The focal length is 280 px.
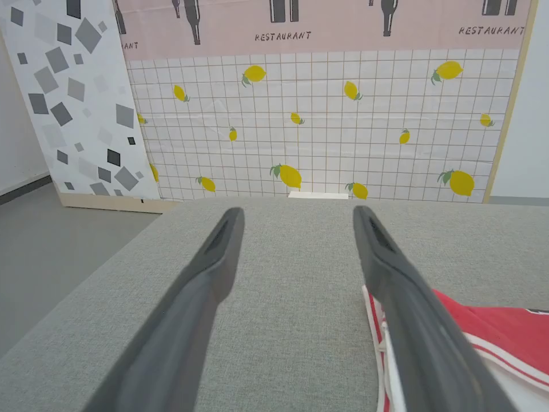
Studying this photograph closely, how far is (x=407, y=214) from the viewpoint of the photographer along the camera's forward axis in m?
0.433

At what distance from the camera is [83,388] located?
237mm

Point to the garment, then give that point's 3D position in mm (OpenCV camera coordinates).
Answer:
(540, 348), at (216, 117, 209)

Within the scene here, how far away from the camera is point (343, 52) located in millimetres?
808

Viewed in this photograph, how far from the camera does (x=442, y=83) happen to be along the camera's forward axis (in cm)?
78.4

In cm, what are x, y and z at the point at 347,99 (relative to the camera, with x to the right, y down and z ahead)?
(23.3, -34.1, 86.6)

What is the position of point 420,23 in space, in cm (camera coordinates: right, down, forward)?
(41.0, -51.4, 73.1)

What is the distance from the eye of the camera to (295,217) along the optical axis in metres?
0.444

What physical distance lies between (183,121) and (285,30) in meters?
0.476

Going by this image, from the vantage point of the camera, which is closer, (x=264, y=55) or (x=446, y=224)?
(x=446, y=224)

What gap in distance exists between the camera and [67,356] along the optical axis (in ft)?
0.883

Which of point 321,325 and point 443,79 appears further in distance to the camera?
point 443,79

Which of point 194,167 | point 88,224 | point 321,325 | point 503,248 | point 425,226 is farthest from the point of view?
point 88,224

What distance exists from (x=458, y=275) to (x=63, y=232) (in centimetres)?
145.7

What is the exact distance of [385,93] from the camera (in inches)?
32.83

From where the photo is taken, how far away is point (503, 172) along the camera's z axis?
101.4 cm

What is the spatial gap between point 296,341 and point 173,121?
38.64 inches

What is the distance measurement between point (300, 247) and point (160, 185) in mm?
988
